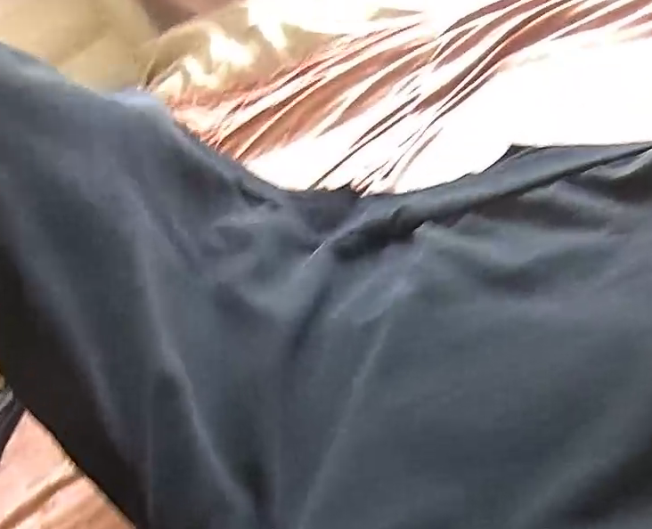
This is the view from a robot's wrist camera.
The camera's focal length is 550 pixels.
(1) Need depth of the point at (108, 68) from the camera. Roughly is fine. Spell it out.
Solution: One hundred sixty-eight centimetres.
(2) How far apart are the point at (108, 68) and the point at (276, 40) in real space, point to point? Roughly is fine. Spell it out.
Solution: Eighty-nine centimetres.
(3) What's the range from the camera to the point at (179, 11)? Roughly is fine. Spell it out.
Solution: One hundred seventy-six centimetres.
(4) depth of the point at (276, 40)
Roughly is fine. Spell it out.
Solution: One hundred seven centimetres.
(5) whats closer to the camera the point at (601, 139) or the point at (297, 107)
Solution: The point at (601, 139).
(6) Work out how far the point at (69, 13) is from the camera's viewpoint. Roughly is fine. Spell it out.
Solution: One hundred sixty-one centimetres.
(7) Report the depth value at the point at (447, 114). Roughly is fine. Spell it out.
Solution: Fifty-eight centimetres.
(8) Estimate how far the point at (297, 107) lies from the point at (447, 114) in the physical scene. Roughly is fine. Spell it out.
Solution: Twenty-nine centimetres.
